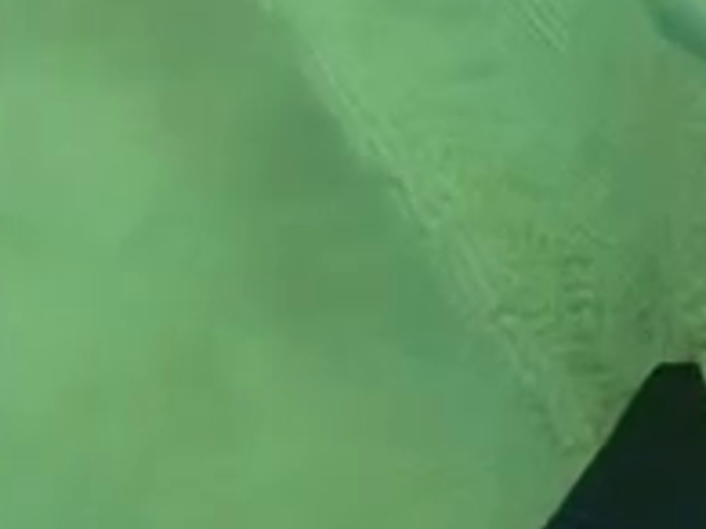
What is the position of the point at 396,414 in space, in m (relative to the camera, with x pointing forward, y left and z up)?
(0.209, -0.008, -0.026)

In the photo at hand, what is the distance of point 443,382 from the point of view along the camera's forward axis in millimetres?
213

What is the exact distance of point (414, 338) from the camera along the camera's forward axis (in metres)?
0.217

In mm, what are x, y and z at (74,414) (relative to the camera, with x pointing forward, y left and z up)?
(206, 43, -24)

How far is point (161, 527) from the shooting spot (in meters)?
0.194

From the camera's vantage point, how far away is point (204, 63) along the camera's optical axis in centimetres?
25.7

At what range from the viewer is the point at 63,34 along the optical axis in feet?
0.863

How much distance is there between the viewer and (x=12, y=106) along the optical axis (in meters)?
0.249

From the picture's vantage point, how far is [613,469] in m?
0.079

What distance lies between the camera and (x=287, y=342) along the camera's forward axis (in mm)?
217

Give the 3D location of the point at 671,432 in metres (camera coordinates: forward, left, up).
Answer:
(0.085, -0.024, -0.013)

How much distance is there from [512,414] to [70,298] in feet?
0.260

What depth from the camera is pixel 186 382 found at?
0.693ft
